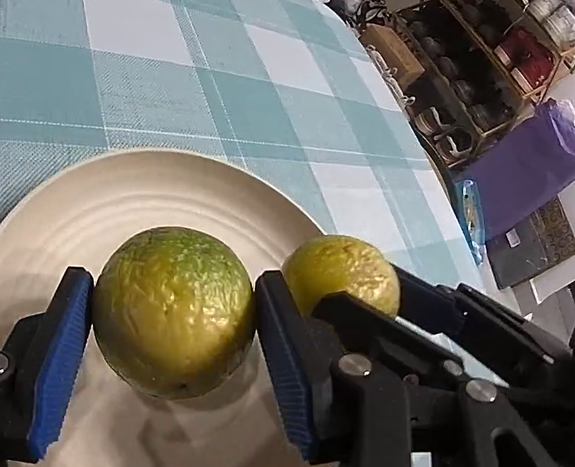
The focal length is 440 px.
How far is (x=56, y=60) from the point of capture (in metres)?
0.242

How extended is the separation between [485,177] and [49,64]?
172.7 cm

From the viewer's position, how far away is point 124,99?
0.266 m

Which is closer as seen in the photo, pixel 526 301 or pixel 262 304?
pixel 262 304

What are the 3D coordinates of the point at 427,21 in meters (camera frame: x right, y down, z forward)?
(0.721, -0.954, 1.856)

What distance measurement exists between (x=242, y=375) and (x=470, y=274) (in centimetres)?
33.1

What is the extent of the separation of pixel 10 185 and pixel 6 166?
1.2 centimetres

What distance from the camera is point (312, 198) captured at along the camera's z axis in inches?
13.48

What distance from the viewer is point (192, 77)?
31.9cm

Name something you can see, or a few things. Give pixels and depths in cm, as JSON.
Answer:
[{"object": "cream plate", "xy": [43, 261], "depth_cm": 17.8}, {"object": "green-yellow fruit", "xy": [173, 322], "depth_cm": 10.5}]

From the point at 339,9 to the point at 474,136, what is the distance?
0.924 metres

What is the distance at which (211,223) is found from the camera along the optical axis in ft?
0.834

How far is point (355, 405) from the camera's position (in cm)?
7.5

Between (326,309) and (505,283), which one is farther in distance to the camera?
(505,283)

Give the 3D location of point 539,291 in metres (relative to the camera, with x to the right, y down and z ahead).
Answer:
(1.187, 0.307, 1.795)

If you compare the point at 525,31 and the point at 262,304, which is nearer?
the point at 262,304

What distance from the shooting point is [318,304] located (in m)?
0.177

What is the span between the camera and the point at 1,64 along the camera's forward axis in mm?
212
